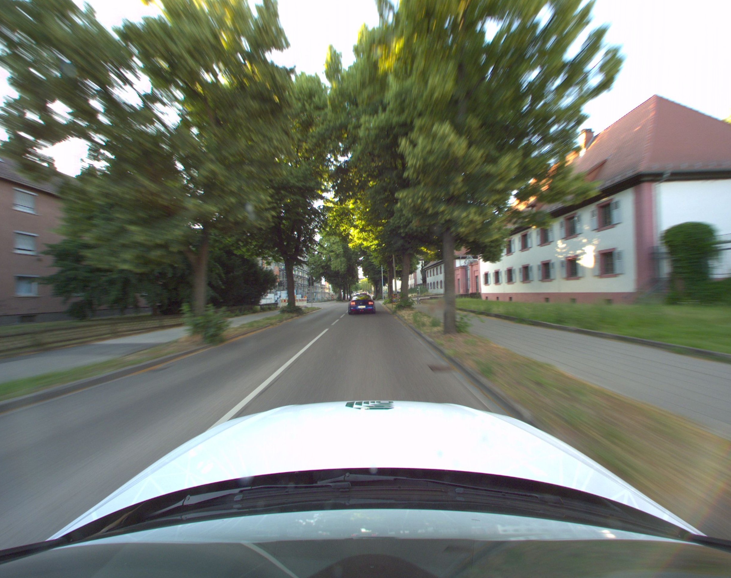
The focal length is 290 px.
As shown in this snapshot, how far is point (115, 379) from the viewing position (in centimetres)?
605

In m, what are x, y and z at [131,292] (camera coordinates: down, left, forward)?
(0.24, 14.04, 17.52)

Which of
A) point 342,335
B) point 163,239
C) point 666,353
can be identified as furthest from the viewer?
point 342,335

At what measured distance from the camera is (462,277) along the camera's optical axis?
1838 inches

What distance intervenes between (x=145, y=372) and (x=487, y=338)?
8540mm

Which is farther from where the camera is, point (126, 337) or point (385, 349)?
point (126, 337)

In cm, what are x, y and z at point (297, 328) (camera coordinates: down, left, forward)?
(188, 333, 1418)

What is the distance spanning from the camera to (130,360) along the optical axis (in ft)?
24.2

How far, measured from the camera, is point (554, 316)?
10.4m

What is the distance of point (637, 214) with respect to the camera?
16068 mm

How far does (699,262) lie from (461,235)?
528 inches

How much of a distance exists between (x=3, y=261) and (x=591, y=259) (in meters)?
37.4

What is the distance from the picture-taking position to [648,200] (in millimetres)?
15671

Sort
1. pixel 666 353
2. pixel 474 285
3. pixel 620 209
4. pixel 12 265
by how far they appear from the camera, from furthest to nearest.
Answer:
pixel 474 285, pixel 12 265, pixel 620 209, pixel 666 353

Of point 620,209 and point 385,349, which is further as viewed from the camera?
point 620,209

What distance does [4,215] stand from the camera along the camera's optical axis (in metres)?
18.1

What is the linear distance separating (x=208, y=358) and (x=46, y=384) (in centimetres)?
298

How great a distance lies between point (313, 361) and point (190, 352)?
14.0ft

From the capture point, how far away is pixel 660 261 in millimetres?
15535

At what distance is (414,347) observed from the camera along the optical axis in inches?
322

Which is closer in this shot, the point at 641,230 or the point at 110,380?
the point at 110,380

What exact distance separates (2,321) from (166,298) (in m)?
9.59

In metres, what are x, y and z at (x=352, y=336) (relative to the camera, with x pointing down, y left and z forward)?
(1.70, 0.47, 10.59)
